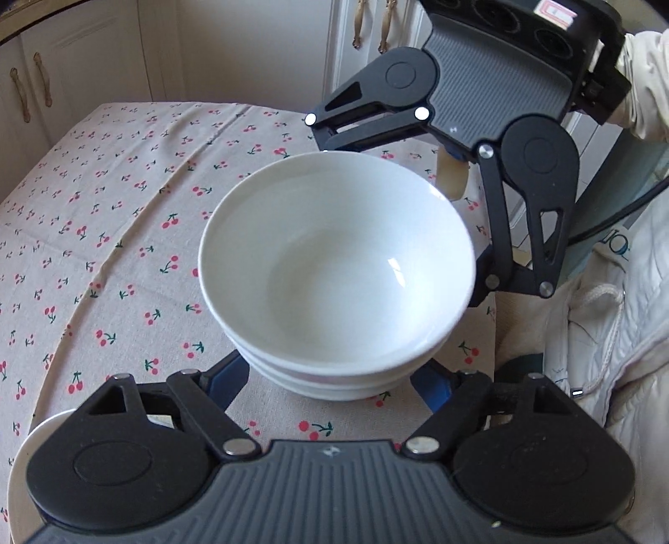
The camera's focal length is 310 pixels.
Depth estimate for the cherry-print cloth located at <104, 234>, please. 22.0 cm.
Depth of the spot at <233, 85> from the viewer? 67.7 cm.
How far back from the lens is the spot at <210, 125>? 31.5 cm.
